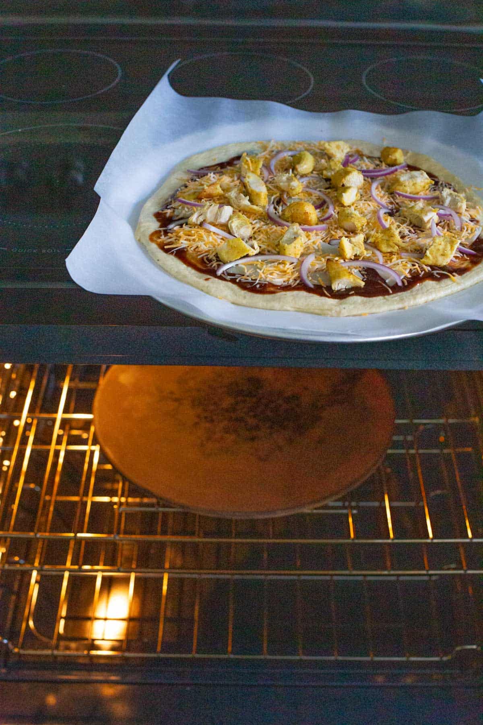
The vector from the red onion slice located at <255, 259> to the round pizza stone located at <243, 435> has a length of 0.213 m.
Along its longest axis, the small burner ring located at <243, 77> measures 0.173 m.
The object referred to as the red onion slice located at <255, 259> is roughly 0.074 m long.
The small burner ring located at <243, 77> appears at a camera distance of 1.215 m.
